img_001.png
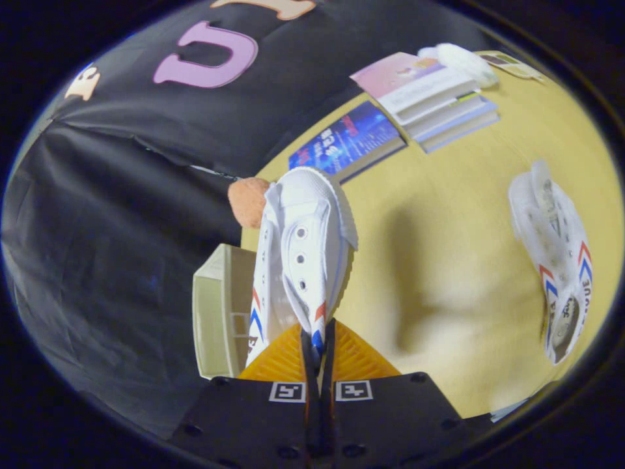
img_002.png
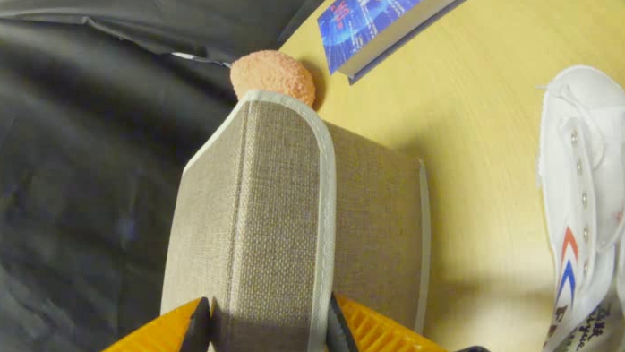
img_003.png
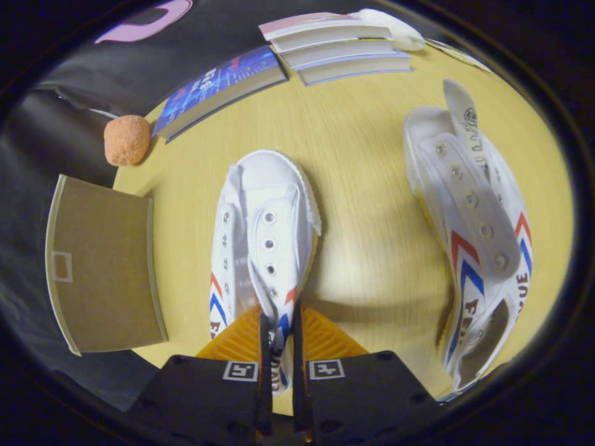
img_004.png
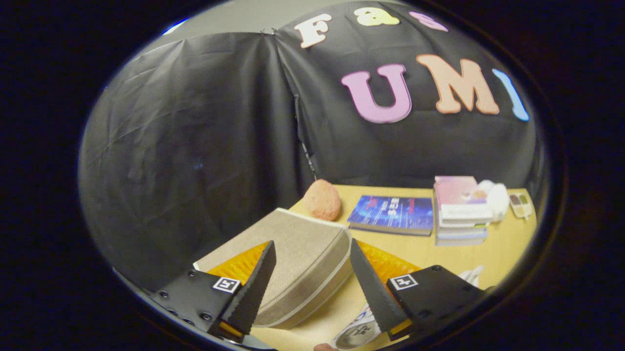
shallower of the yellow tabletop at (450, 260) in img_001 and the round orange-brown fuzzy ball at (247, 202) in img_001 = the yellow tabletop
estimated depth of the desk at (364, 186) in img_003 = 0.17 metres
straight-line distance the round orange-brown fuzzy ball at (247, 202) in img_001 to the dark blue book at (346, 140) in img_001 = 0.27 metres
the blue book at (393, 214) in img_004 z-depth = 0.45 metres
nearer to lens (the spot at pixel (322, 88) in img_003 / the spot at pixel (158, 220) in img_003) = the spot at pixel (322, 88) in img_003
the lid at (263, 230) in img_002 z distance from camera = 0.12 metres
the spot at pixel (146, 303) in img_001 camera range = 0.49 metres
